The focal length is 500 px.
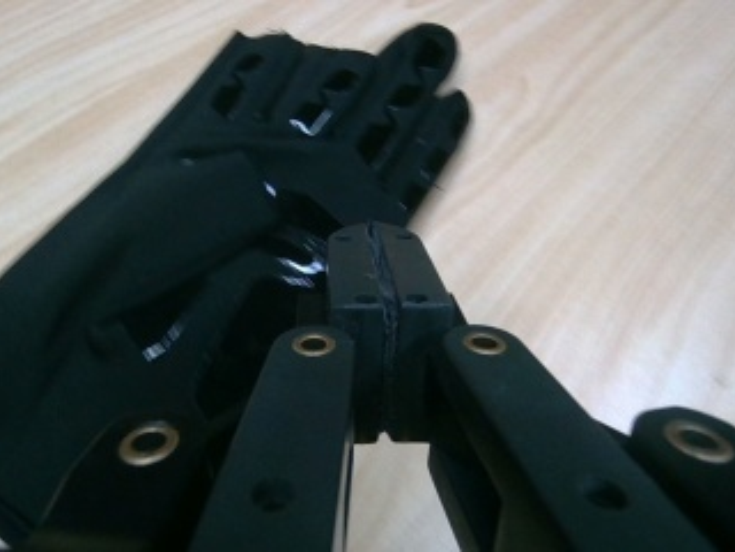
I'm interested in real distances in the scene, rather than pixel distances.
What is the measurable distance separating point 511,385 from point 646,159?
17.1cm

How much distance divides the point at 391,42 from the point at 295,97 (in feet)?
0.181

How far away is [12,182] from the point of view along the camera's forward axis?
167 mm

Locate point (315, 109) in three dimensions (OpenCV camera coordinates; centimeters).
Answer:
(-1.9, -5.9, 17.6)

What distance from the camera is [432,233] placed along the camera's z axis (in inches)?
6.95

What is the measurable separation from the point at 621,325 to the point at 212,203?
0.138 metres

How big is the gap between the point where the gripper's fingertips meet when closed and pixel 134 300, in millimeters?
71

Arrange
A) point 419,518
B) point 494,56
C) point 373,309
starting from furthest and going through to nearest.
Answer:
point 494,56
point 419,518
point 373,309

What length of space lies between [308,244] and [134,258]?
0.169 feet

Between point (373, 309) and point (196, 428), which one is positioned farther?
point (373, 309)

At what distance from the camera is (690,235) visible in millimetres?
187

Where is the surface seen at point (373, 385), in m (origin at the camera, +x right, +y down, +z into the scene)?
(0.001, 0.019, 0.086)

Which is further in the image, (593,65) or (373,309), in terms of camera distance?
(593,65)

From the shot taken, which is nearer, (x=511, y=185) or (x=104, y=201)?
(x=104, y=201)

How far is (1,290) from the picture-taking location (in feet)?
0.458

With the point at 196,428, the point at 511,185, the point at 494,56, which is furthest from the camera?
the point at 494,56

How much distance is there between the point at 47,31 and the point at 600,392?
0.251 metres

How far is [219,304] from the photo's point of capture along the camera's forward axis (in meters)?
0.136

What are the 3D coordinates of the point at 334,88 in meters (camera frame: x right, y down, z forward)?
(-0.013, -0.069, 0.183)

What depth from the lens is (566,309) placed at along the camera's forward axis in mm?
170

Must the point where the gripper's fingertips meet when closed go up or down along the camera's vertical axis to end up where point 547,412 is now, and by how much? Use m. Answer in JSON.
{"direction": "down", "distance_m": 0.021}

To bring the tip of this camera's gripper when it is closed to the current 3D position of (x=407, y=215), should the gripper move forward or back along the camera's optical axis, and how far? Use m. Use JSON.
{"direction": "forward", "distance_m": 0.058}

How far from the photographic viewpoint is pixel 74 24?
20.1 centimetres

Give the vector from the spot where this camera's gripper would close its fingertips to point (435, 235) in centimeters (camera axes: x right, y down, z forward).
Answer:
(2.6, -0.9, 6.9)

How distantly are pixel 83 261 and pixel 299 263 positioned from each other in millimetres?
62

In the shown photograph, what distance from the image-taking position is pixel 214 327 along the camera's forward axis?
13.2 cm

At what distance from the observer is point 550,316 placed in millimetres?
168
